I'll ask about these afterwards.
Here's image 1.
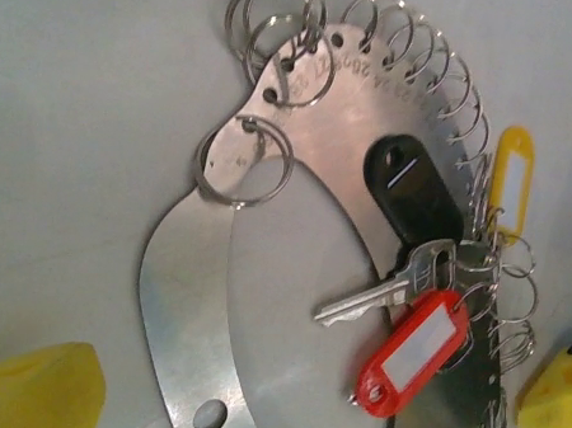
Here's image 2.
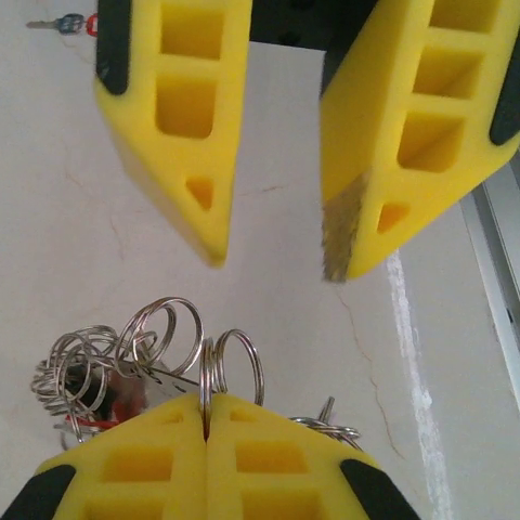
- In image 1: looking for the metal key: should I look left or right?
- right
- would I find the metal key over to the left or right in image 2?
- left
